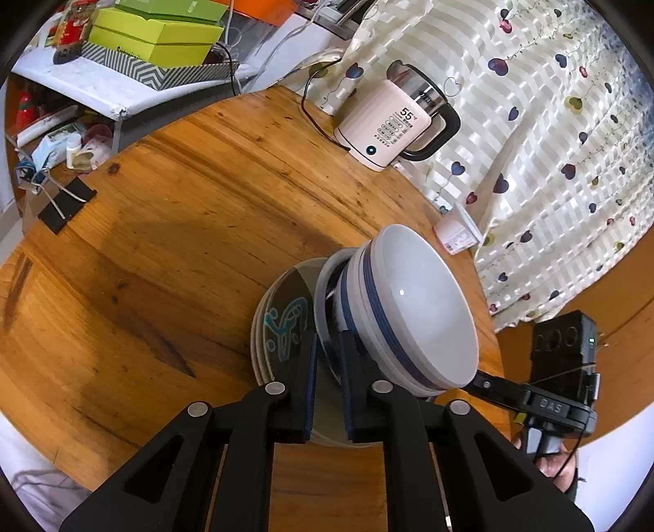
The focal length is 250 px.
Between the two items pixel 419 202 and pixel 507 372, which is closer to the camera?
pixel 419 202

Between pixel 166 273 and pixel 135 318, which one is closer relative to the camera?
pixel 135 318

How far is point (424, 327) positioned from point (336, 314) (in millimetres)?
76

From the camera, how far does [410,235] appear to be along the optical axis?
0.169 metres

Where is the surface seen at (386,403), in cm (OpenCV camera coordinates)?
(1.9, 4.1, 7.1)

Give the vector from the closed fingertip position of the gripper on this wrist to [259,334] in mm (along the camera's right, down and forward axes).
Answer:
(-39, 1, 12)

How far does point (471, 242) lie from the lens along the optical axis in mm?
512

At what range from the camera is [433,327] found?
168mm

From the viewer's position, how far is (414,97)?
0.379 metres

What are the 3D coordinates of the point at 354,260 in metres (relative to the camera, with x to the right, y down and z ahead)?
(0.016, -0.007, 0.135)

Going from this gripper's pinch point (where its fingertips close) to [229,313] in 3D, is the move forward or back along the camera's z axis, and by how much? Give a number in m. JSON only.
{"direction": "forward", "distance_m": 0.036}

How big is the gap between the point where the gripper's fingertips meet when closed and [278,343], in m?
0.030

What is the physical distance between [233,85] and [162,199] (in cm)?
41.3

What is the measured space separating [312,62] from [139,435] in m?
0.643

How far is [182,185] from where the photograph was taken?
19.0 centimetres

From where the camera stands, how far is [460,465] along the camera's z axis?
0.146ft

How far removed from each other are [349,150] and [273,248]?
1.181 feet

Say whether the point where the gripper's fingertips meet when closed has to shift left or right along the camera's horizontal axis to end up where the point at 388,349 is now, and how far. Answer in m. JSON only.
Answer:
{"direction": "right", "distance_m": 0.029}

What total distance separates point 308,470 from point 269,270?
161 millimetres

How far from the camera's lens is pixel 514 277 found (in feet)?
2.938

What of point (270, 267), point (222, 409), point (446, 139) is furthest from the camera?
point (446, 139)

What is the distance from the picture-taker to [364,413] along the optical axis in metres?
0.071

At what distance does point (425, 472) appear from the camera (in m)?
0.043

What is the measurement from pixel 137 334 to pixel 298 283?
0.114 metres

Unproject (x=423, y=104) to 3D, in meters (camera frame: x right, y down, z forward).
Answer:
(0.197, -0.338, 0.390)

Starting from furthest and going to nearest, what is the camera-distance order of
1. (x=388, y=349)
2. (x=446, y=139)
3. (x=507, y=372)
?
1. (x=507, y=372)
2. (x=446, y=139)
3. (x=388, y=349)

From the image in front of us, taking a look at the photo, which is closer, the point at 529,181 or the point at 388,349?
the point at 388,349
